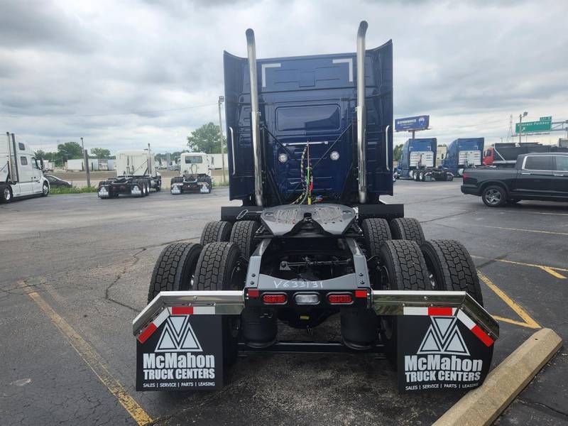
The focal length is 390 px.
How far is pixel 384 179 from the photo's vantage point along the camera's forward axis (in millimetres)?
5559

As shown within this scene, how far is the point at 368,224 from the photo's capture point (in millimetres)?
4480

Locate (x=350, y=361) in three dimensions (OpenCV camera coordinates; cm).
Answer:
(57, 127, 338)

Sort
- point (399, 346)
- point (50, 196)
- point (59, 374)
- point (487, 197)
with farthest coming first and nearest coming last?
point (50, 196) > point (487, 197) > point (59, 374) > point (399, 346)

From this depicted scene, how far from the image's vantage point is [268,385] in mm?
3018

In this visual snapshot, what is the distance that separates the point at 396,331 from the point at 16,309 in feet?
14.7

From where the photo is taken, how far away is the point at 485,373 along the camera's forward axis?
2.71 meters

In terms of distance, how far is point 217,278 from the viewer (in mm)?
3037

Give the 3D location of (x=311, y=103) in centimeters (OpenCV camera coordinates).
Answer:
(38, -154, 554)

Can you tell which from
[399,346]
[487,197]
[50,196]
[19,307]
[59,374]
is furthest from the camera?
[50,196]

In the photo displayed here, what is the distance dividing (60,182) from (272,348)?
33.5 metres

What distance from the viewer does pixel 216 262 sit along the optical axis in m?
3.11

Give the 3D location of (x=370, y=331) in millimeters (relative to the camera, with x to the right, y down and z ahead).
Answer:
(640, 877, 2926)

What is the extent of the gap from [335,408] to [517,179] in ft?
41.5

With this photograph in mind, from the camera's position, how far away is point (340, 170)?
560 cm

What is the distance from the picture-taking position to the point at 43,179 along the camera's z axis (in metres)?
24.7

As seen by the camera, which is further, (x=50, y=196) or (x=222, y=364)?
(x=50, y=196)

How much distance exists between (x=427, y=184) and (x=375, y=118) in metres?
24.1

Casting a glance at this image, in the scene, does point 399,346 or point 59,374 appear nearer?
point 399,346

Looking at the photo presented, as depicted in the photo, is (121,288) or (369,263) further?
(121,288)

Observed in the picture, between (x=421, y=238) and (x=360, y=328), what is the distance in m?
2.01

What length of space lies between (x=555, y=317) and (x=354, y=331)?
8.60 ft

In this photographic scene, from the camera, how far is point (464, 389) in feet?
9.02
